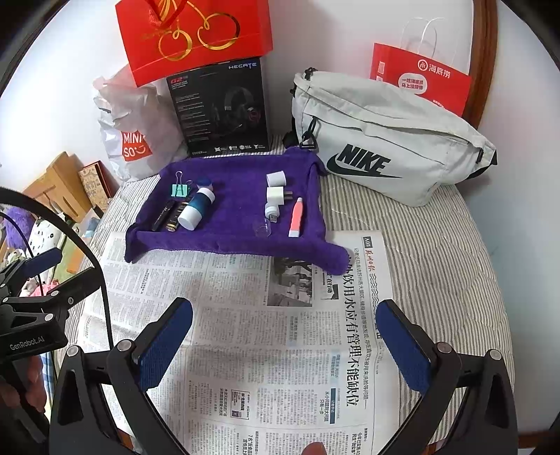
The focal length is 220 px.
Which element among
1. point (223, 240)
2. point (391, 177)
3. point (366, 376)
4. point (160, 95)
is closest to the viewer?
point (366, 376)

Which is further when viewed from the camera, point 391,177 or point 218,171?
point 218,171

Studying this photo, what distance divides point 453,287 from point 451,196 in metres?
0.243

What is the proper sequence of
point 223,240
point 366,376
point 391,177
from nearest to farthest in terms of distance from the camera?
point 366,376 → point 223,240 → point 391,177

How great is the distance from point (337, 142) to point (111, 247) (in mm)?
496

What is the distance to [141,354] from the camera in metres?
0.058

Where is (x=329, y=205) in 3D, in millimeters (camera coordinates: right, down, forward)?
(82, -59, 379)

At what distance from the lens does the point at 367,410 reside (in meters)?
0.185

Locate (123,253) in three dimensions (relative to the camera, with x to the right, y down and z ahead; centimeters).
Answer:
(-32.0, 3.1, 33.9)

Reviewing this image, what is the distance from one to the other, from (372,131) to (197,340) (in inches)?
16.74

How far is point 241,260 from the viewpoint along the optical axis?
0.322 meters

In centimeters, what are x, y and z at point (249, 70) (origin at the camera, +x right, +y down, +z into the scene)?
(-6.8, -32.8, 32.4)

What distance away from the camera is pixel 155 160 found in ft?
1.415

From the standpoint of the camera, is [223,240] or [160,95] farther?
[160,95]

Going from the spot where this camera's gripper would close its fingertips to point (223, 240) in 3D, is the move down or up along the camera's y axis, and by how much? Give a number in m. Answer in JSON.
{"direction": "up", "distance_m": 0.033}

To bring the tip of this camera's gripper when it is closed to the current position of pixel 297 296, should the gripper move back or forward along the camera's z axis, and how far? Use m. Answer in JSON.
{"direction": "forward", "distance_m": 0.155}

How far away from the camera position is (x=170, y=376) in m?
0.215

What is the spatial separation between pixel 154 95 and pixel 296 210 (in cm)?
43.8

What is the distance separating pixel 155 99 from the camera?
0.359 m

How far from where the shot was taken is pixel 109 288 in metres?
0.294

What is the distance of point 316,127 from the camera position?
1.158ft

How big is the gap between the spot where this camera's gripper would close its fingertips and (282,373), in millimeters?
157

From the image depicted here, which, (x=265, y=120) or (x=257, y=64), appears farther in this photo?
(x=265, y=120)

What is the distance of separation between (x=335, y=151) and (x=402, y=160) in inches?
4.81

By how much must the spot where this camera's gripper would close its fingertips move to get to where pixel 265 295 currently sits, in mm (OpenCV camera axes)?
(-27, 43, 159)

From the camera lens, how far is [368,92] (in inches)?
11.71

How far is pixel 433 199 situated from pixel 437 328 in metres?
0.277
